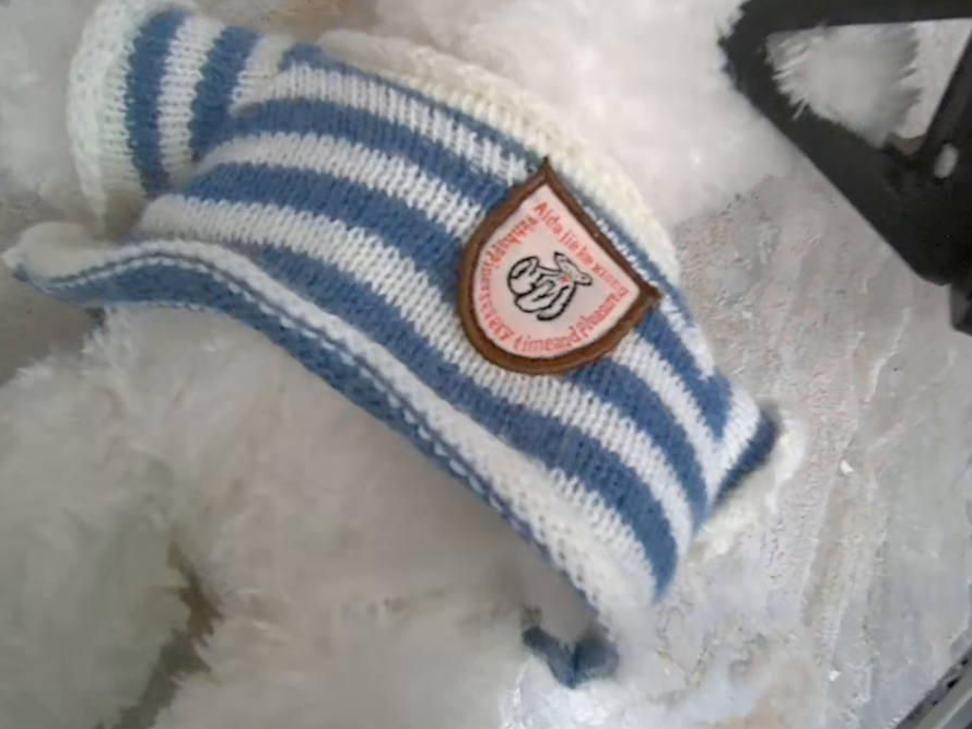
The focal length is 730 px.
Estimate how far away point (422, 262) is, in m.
0.13
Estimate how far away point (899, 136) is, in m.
0.17
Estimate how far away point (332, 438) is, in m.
0.14
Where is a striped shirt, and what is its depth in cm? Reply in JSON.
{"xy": [366, 267], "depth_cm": 12.7}
